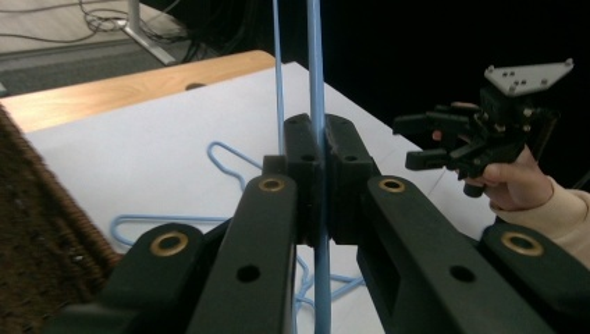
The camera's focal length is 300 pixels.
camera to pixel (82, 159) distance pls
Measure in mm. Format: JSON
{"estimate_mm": 339}
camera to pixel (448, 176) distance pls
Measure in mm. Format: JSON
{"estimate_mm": 545}
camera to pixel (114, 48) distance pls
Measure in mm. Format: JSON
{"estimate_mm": 1654}
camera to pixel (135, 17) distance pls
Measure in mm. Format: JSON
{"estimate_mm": 1725}
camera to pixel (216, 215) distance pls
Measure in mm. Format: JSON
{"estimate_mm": 343}
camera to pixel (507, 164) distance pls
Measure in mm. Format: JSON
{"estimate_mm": 334}
